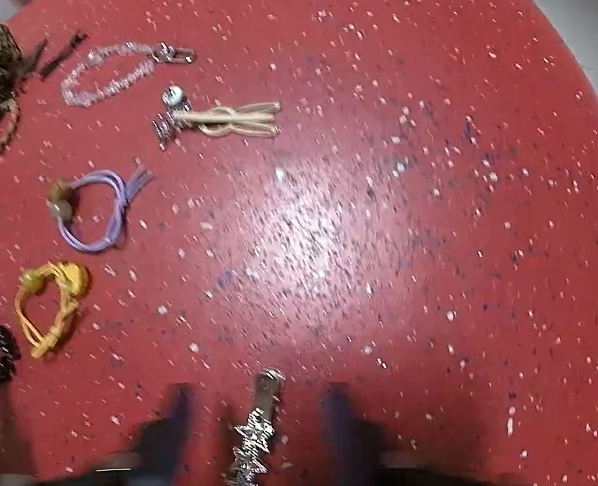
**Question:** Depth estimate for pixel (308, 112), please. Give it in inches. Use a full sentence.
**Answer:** In this image, the depth of pixel (308, 112) is roughly 6.8 in.

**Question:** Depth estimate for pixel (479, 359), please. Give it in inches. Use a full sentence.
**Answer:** In this image, the depth of pixel (479, 359) is roughly 5.2 in.

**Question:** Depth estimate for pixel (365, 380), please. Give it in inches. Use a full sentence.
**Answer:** In this image, the depth of pixel (365, 380) is roughly 5.3 in.

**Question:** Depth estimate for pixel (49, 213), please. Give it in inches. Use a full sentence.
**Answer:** In this image, the depth of pixel (49, 213) is roughly 7.1 in.

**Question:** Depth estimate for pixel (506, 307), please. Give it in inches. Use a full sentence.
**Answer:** In this image, the depth of pixel (506, 307) is roughly 5.4 in.

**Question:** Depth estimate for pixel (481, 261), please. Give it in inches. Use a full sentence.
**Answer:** In this image, the depth of pixel (481, 261) is roughly 5.6 in.

